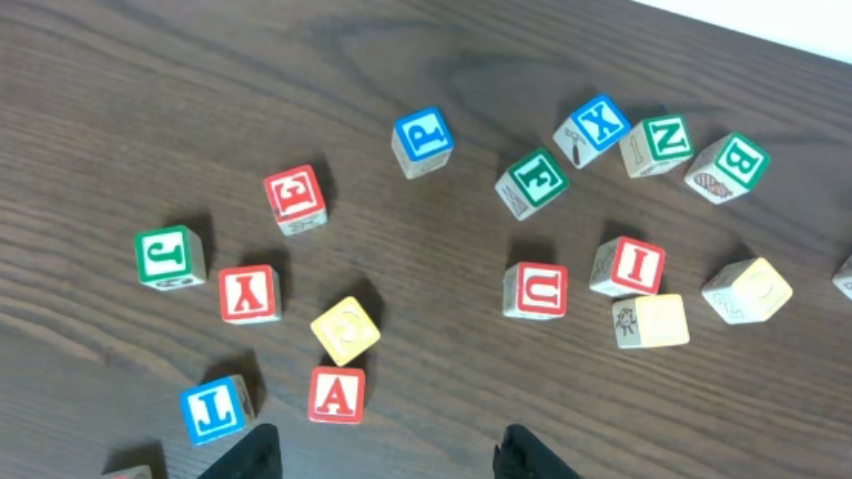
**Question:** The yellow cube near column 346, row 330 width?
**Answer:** To grasp the yellow cube near column 346, row 330, the gripper must open about 3.0 cm.

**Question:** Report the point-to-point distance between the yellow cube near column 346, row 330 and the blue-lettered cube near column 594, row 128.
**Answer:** The yellow cube near column 346, row 330 and the blue-lettered cube near column 594, row 128 are 20.1 cm apart.

